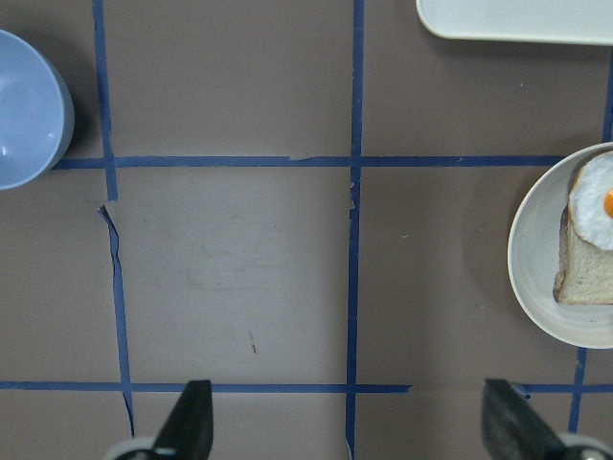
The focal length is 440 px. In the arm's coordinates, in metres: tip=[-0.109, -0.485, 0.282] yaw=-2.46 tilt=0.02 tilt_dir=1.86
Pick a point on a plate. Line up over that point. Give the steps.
Plate: pixel (579, 325)
Spot straight below the gripper: (325, 252)
Gap right in the image ~ 0.256 m
Gap up in the image ~ -0.079 m
Image right, in the arm's axes = (cos(yaw), sin(yaw)) = (cos(-2.46), sin(-2.46)) = (-0.777, -0.630)
Image up, in the arm's axes = (-sin(yaw), cos(yaw)) = (0.630, -0.777)
Move = gap right * image right + gap up * image up = 0.256 * (-0.777, -0.630) + (-0.079) * (0.630, -0.777) = (-0.249, -0.100) m
Target = tip + move = (-0.109, -0.485) + (-0.249, -0.100) = (-0.358, -0.585) m
Distance to move = sqrt((-0.249)**2 + (-0.100)**2) = 0.268 m
Already lined up (within 0.02 m)? 0.268 >= 0.02, so no
